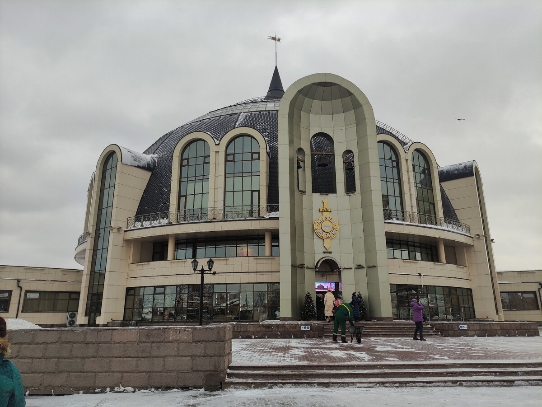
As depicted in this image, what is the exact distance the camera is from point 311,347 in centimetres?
1401

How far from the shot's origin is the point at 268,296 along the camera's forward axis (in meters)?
27.7

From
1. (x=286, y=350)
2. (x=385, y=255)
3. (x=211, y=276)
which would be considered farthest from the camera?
(x=211, y=276)

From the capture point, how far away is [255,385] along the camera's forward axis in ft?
29.1

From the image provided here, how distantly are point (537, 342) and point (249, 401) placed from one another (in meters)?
14.4

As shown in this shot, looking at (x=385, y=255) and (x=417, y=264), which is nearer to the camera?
(x=385, y=255)

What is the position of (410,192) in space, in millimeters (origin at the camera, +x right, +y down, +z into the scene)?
(11616, -901, 31484)

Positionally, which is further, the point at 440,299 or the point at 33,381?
the point at 440,299

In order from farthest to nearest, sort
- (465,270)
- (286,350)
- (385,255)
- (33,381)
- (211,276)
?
(465,270) > (211,276) > (385,255) > (286,350) > (33,381)

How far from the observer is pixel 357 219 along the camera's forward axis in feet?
79.7

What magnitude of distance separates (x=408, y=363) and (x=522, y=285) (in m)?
36.8

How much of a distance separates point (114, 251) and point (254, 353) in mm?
21330

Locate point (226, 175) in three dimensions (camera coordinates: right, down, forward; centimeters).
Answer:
(-353, -228, 3039)

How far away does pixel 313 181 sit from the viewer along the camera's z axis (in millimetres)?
30750

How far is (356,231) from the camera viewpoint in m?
24.1

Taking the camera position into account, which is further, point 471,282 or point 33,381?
point 471,282

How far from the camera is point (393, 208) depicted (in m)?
30.8

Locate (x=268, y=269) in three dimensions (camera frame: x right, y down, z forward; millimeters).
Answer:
(-149, 4849, 27859)

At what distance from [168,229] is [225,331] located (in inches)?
822

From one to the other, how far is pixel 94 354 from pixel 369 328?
14.3 m

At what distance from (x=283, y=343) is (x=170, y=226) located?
16.2 metres

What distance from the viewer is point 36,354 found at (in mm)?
9000

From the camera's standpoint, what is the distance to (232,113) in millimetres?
38719
